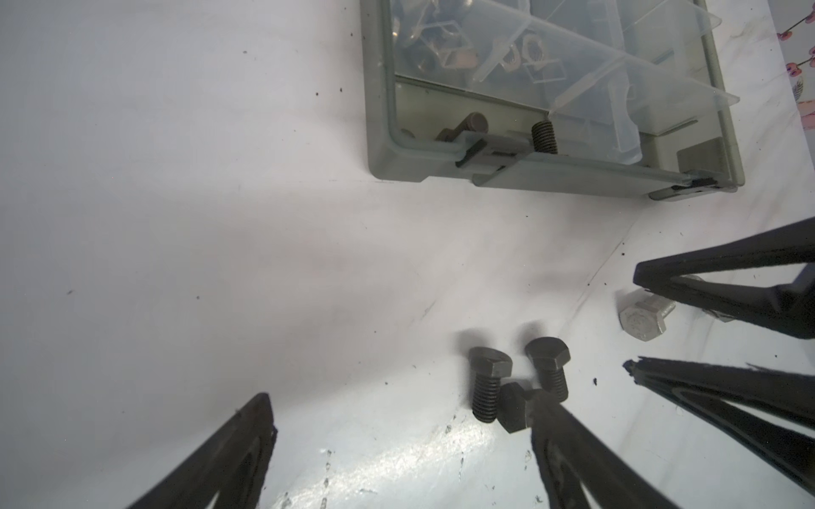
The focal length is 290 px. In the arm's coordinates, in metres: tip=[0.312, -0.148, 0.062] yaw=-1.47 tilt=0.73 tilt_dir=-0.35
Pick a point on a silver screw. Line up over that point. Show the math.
Silver screw: pixel (644, 317)
Where the gripper would land: (361, 374)
Error right in the image ≈ 0.203 m
Error up in the image ≈ 0.023 m
Image right, in the arm's axes = (cos(yaw), sin(yaw)) = (cos(-1.47), sin(-1.47)) = (0.101, -0.995)
Image up, in the arm's axes = (-sin(yaw), cos(yaw)) = (0.995, 0.101)
Move = error right × image right + error up × image up = 0.203 × (0.101, -0.995) + 0.023 × (0.995, 0.101) = (0.043, -0.200) m
Goal = tip + move = (0.312, -0.148) + (0.043, -0.200) = (0.355, -0.348) m
Distance to move = √(0.043² + (-0.200)²) = 0.205 m
Lined up before moving (within 0.02 m)? 0.205 ≥ 0.02, so no
